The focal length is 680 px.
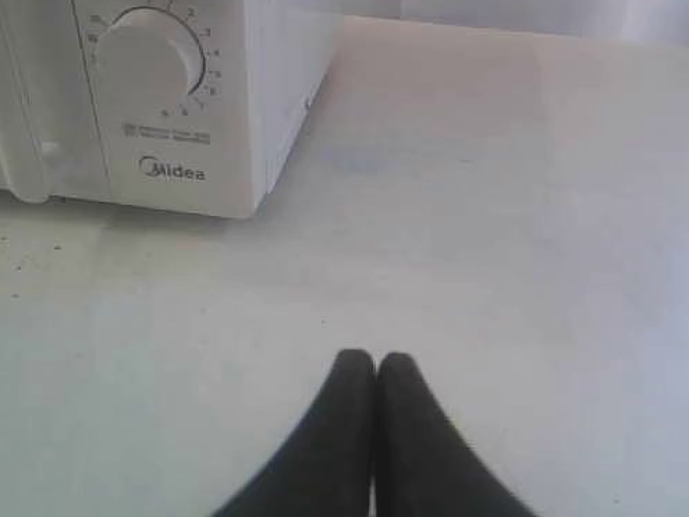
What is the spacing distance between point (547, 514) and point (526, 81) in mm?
414

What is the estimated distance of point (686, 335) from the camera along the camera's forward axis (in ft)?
1.147

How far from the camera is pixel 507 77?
1.953 feet

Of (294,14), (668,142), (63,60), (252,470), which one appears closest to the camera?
(252,470)

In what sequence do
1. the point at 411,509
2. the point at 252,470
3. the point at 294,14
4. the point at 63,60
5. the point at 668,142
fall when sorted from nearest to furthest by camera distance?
the point at 411,509
the point at 252,470
the point at 63,60
the point at 294,14
the point at 668,142

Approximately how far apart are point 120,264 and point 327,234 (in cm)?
11.6

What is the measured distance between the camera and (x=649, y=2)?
68.6 cm

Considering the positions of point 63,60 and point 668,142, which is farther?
point 668,142

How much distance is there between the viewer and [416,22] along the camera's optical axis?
691 millimetres

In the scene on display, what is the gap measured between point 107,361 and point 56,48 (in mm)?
151

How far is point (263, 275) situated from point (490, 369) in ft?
0.434

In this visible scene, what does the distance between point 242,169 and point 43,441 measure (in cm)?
15.6

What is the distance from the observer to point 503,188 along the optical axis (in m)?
0.453

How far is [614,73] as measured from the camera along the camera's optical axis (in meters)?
0.608

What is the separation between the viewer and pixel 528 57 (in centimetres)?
63.0

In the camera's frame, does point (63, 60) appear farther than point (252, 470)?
Yes

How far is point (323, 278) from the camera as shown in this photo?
379mm

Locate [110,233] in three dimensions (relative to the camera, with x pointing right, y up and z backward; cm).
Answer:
(-13.5, 1.5, -40.4)

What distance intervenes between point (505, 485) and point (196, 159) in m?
0.219

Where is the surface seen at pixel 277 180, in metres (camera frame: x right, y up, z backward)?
(-0.044, 0.052, -0.455)

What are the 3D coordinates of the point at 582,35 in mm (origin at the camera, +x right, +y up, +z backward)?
(258, 241, -725)

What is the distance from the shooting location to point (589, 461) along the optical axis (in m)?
0.291
